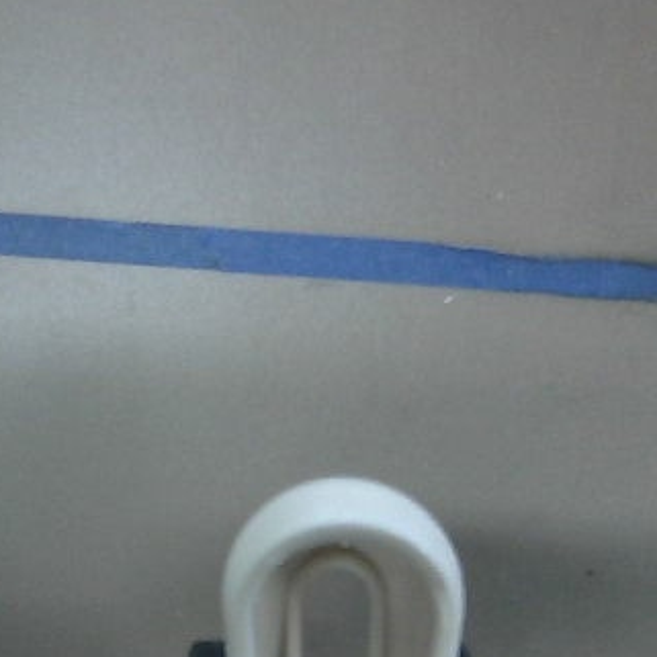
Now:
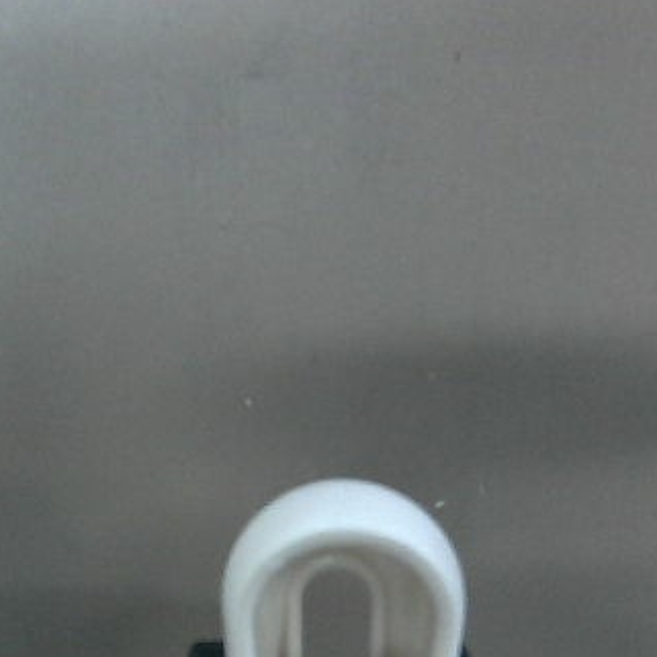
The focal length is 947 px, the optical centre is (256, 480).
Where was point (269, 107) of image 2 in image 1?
hidden
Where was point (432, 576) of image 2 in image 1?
moved
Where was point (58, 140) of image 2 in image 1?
hidden
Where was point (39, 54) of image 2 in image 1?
hidden
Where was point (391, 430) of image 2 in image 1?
out of view
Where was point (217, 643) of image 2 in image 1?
on the gripper
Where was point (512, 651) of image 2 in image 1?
out of view
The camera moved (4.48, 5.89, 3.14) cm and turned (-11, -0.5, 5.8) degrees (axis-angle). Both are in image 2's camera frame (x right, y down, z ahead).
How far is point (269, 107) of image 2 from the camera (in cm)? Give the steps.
In image 1: hidden, so can't triangulate
Estimated depth ≈ 20.1 cm
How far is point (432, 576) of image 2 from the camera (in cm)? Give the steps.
In image 1: it moved, so can't triangulate
Estimated depth ≈ 12.7 cm
